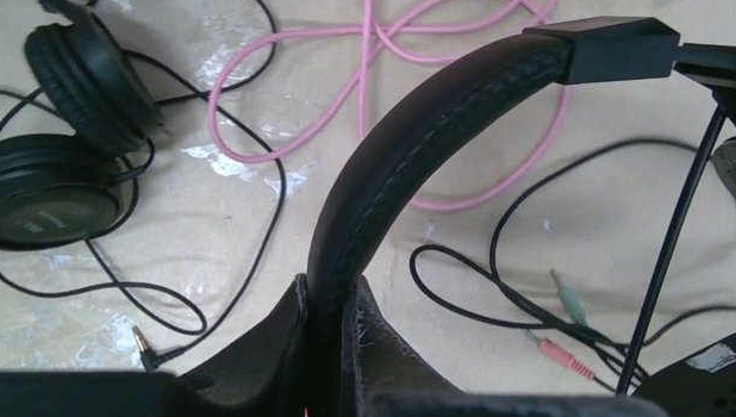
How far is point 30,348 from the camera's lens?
0.30 metres

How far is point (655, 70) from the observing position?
0.347ft

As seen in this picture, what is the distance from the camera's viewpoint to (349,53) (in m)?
0.29

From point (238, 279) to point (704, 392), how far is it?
0.23 m

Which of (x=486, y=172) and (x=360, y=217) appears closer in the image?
(x=360, y=217)

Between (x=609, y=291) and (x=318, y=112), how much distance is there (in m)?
0.21

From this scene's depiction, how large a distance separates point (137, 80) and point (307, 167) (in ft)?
0.33

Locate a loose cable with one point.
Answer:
(387, 29)

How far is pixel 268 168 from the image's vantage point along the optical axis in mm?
294

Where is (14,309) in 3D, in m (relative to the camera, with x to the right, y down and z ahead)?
(-0.208, 0.059, 0.297)

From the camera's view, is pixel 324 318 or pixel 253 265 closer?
pixel 324 318

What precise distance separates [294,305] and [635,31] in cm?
9.2

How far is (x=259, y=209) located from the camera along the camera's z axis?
0.30 metres

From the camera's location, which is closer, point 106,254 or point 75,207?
point 75,207

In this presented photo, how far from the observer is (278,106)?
0.29m

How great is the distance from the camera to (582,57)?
101mm

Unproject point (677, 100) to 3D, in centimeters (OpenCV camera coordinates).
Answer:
(18.5, -6.5, 30.5)

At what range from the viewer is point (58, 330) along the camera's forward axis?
0.990 feet
